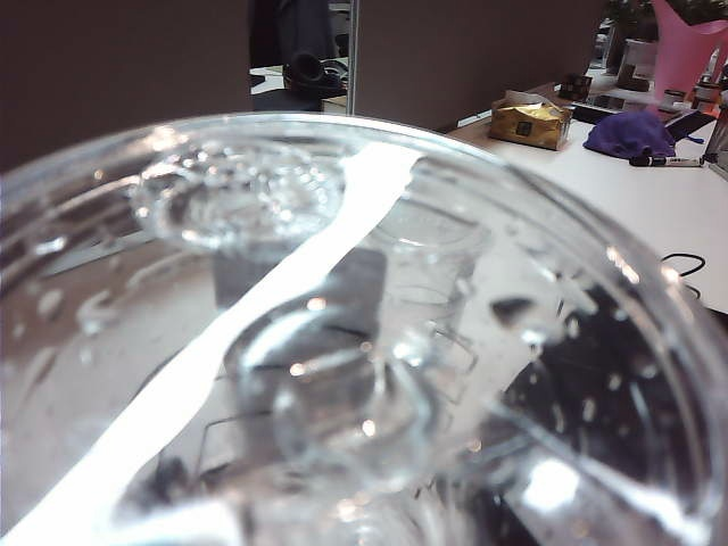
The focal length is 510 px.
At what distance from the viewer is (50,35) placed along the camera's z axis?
39.7 cm

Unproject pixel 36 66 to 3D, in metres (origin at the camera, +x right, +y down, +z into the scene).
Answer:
(-0.260, -0.161, 0.399)

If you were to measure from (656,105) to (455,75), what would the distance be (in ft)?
2.35

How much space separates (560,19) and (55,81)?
1.16 metres

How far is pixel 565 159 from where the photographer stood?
92.6 cm

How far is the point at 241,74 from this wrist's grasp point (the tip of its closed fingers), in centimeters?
55.0

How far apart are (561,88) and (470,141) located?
1.820 feet

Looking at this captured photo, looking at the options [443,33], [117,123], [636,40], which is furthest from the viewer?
[636,40]

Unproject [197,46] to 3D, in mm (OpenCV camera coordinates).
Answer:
(-171, -222, 505)

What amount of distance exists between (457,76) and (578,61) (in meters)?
0.63

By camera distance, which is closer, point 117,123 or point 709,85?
point 117,123

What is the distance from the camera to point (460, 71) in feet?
3.18

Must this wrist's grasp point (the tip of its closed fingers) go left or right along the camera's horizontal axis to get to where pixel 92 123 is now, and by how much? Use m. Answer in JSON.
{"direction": "left", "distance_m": 0.237}

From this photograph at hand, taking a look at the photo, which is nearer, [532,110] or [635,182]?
[635,182]

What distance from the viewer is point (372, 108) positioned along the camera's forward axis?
0.81 metres

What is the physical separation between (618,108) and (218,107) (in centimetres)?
112.2

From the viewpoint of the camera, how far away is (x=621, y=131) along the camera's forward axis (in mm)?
960

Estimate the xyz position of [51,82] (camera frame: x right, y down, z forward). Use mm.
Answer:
(-257, -153, 413)

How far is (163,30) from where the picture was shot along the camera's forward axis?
0.47 m

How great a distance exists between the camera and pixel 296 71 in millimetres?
999

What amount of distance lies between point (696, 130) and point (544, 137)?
0.47 m

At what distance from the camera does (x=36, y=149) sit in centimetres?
42.7

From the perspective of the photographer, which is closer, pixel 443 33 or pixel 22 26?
pixel 22 26

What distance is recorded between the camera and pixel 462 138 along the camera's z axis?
1007mm

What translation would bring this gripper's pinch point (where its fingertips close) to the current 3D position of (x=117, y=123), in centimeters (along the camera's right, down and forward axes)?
(-22.4, -17.6, 37.8)

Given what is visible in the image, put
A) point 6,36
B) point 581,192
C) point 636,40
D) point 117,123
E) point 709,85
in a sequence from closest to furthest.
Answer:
point 6,36, point 117,123, point 581,192, point 709,85, point 636,40
